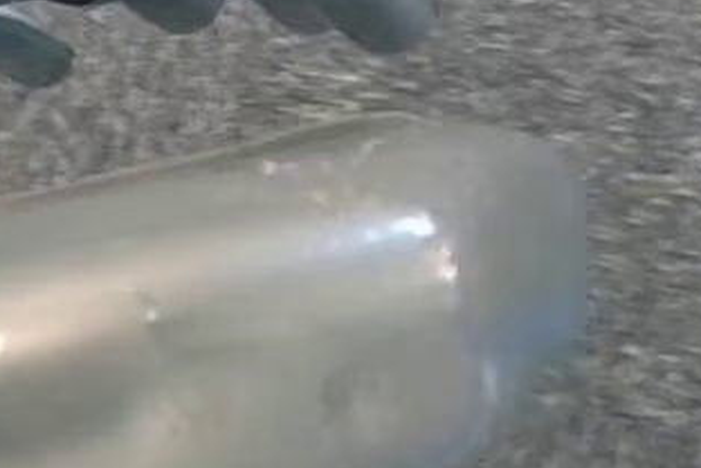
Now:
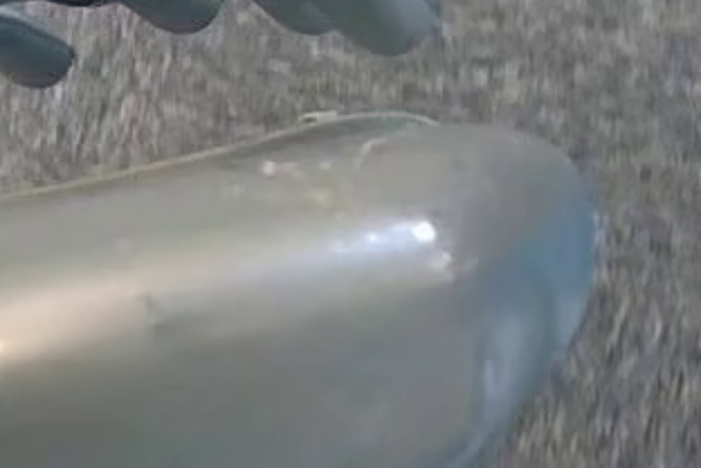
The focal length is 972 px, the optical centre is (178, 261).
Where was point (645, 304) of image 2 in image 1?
out of view
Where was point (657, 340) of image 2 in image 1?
out of view
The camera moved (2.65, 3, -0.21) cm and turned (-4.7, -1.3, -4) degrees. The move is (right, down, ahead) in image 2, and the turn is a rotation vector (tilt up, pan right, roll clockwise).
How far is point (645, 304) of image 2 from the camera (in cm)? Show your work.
Same point in image 1: out of view, so can't triangulate
Estimated depth ≈ 29.4 cm
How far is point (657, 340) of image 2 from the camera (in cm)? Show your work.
Same point in image 1: out of view, so can't triangulate
Estimated depth ≈ 29.3 cm
